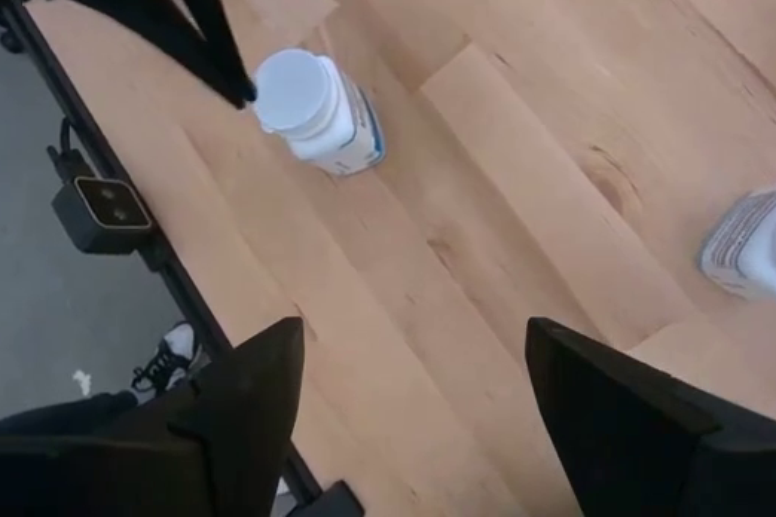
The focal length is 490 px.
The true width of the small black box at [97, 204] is 2.1 inches.
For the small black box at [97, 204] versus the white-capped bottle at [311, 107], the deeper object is the small black box.
